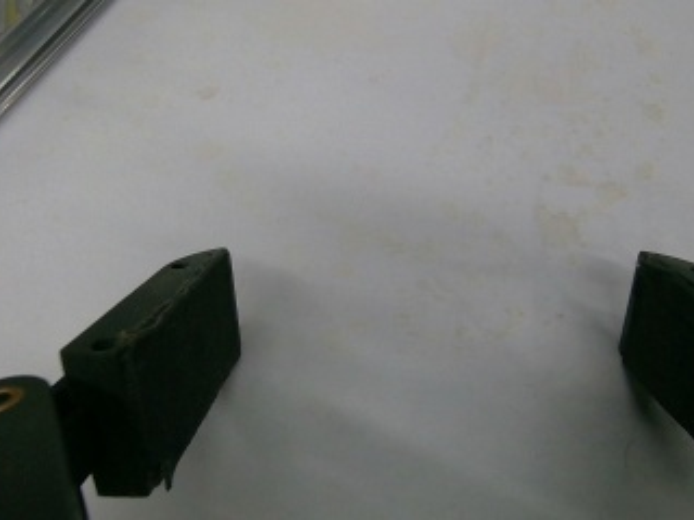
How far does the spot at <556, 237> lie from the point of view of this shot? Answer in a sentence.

From the viewpoint of this photo, the spot at <556, 237> is 10.9 centimeters away.

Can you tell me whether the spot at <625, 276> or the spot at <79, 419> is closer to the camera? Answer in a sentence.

In the comparison between the spot at <625, 276> and the spot at <79, 419>, the closer to the camera is the spot at <79, 419>.

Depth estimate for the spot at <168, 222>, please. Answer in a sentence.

The z-distance from the camera to the spot at <168, 222> is 11.9 centimeters.

